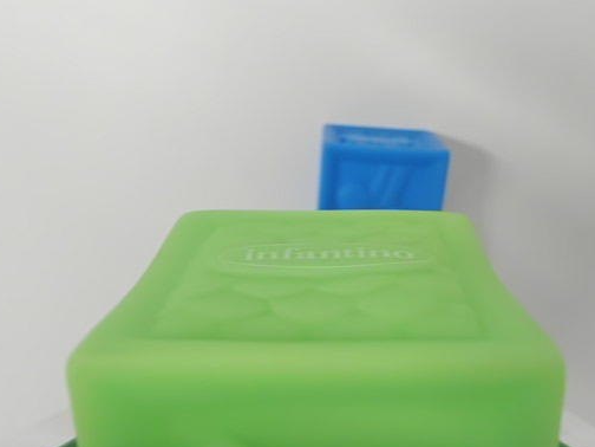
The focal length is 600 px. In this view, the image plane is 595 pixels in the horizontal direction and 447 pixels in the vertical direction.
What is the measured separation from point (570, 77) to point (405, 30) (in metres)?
0.083

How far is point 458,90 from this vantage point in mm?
283

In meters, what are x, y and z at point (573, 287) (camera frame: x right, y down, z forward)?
(0.145, 0.034, 0.309)

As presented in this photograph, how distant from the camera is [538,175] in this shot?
0.962ft

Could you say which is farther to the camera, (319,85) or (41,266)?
(41,266)

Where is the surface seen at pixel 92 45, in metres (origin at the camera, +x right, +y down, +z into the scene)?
(-0.095, -0.083, 0.286)

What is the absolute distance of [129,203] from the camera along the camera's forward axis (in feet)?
1.010

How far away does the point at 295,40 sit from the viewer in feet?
0.920

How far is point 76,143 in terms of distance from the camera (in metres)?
0.300

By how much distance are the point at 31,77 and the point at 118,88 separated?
0.133 ft

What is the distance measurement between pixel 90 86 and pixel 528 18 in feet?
0.685

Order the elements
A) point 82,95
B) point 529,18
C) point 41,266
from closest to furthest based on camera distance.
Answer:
point 529,18, point 82,95, point 41,266

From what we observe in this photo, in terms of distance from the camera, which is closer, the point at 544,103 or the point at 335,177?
the point at 335,177

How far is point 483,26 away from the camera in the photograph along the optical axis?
27.4cm

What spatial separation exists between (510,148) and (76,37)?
8.42 inches

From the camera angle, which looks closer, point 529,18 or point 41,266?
point 529,18

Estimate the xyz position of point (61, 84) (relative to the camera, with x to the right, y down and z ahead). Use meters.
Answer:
(-0.112, -0.066, 0.292)

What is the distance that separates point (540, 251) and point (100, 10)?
245mm

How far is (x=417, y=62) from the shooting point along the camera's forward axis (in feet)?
0.920

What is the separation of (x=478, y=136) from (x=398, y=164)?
0.219ft

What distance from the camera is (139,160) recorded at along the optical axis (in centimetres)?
30.1

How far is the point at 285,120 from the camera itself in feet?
0.957

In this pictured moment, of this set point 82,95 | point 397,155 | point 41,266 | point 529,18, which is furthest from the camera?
point 41,266
